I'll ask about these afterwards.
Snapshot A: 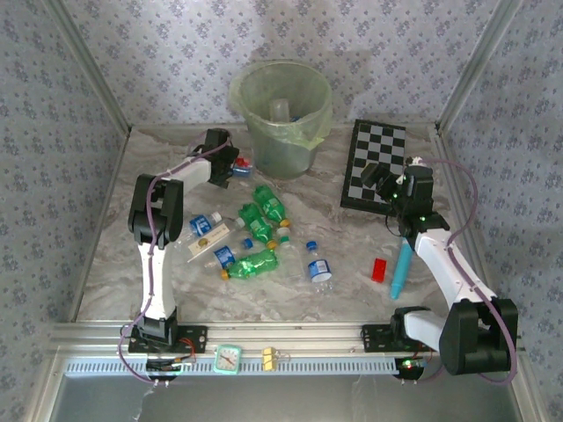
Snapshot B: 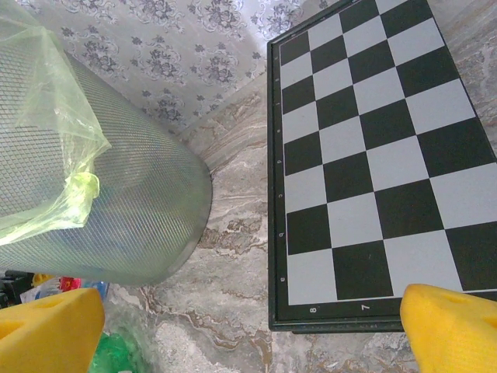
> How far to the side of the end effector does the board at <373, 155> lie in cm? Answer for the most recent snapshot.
10.3 centimeters to the right.
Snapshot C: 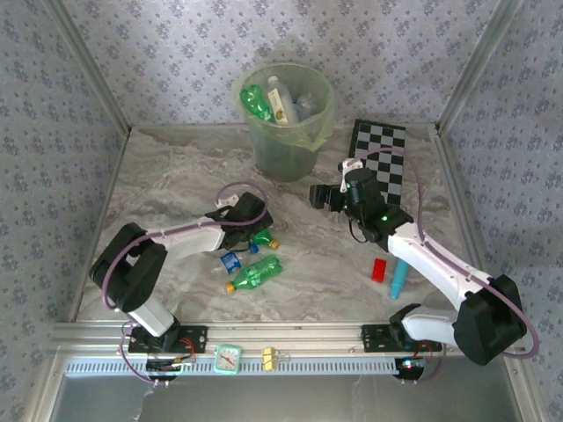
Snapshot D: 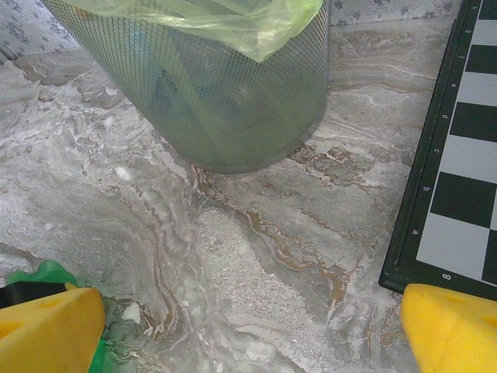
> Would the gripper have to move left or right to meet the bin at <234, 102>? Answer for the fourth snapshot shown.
Left.
